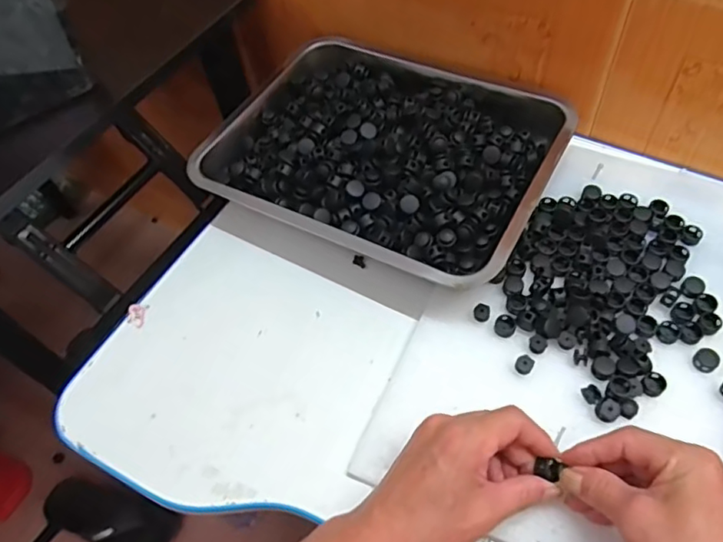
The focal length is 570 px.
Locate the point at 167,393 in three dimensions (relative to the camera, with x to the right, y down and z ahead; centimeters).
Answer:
(-15.4, 9.8, 46.9)

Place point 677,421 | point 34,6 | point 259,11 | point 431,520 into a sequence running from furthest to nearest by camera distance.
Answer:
point 259,11 > point 34,6 > point 677,421 > point 431,520

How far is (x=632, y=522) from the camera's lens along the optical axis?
0.307 metres

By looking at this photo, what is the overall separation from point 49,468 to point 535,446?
1084 millimetres

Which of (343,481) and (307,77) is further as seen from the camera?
(307,77)

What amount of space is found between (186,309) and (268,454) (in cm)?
15.5

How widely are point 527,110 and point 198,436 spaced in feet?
1.385

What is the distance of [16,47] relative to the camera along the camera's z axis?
46.5 centimetres

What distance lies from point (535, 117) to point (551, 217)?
0.384 feet

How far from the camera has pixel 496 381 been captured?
0.439 metres

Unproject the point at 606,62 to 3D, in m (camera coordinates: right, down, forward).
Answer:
(0.226, -0.193, 0.513)

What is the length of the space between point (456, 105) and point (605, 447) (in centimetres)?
35.8

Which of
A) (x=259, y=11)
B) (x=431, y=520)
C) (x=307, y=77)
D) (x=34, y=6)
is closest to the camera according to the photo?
(x=431, y=520)

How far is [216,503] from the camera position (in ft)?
1.377

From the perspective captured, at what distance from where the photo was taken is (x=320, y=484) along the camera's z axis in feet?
1.363

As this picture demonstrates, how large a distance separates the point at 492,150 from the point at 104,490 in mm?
938

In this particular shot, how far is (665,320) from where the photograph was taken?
0.444 m

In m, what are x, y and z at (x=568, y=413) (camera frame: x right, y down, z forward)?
(0.154, 0.106, 0.415)

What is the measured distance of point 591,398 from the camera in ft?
1.351

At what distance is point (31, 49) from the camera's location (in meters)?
0.473

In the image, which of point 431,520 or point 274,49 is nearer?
point 431,520

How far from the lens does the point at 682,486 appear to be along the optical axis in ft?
0.999

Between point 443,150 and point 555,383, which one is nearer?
point 555,383
